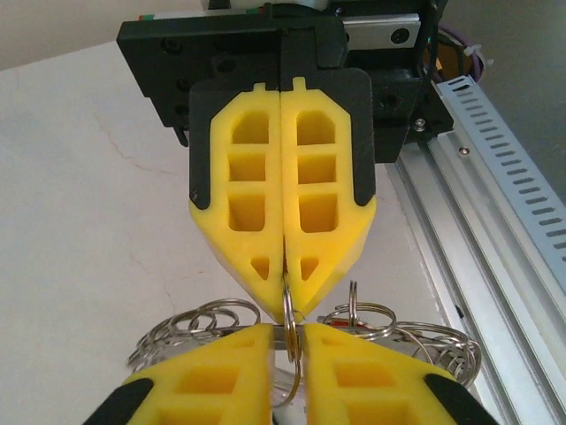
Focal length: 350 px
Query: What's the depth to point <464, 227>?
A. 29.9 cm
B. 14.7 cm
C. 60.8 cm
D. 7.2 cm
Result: A
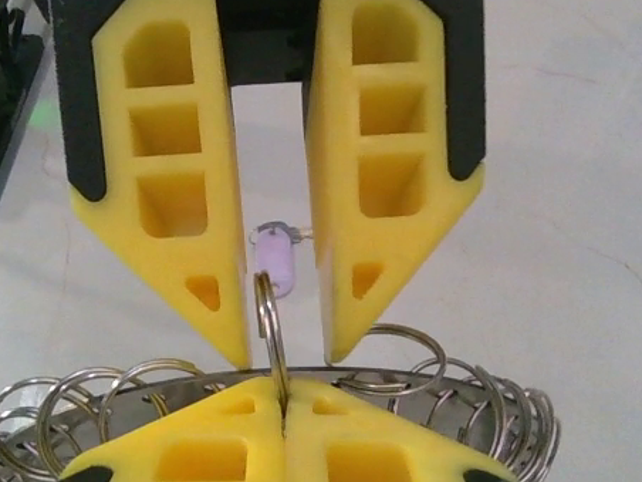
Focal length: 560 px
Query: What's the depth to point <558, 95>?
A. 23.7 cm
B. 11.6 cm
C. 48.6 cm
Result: C
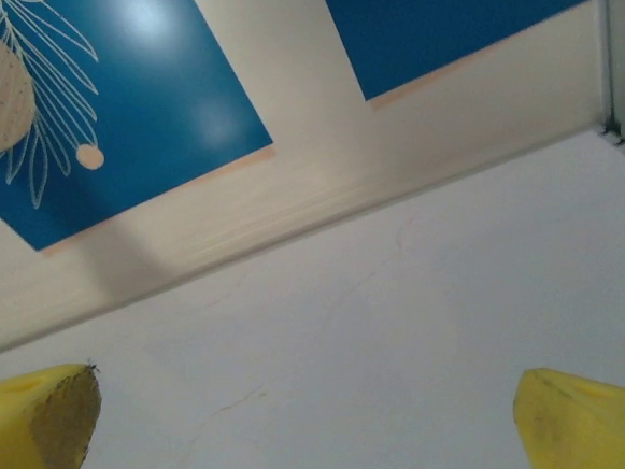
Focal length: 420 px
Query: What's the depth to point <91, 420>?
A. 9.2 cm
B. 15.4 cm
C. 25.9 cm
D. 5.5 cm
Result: A
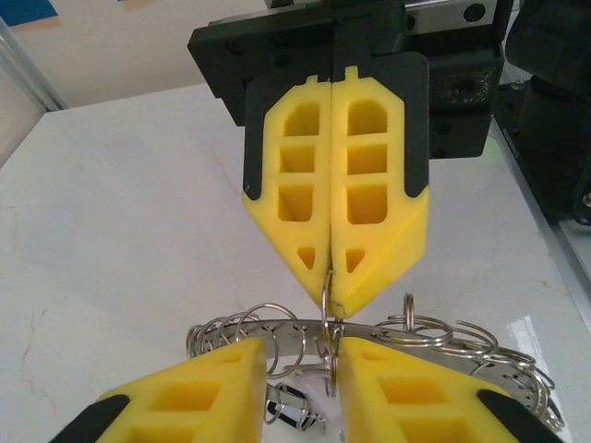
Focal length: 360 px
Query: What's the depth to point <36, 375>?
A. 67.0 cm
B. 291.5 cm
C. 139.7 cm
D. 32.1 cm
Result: D
